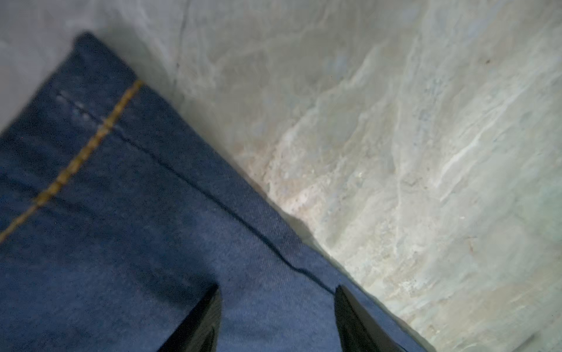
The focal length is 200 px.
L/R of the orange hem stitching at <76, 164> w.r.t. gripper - Left
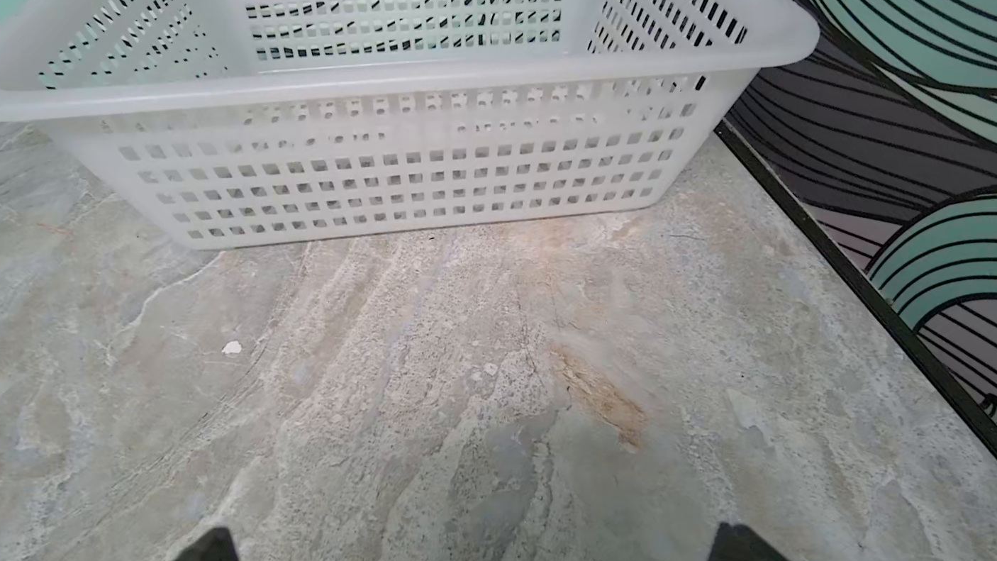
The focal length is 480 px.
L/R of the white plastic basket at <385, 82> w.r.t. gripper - Left
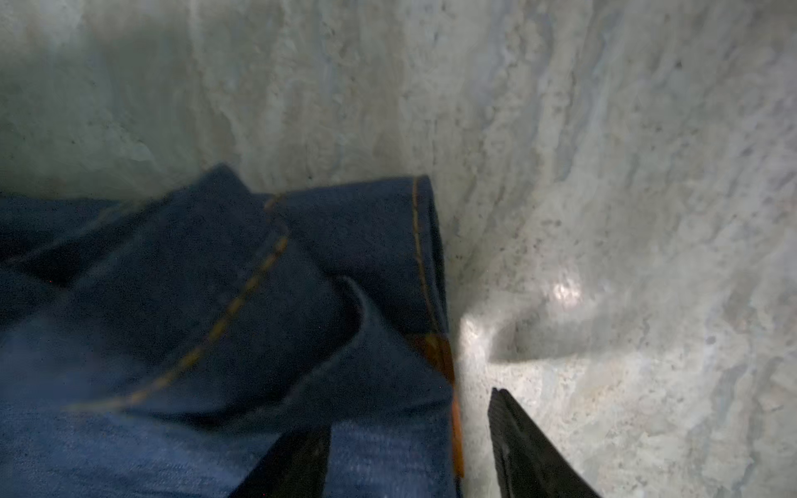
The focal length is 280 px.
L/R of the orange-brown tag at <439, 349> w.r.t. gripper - Right
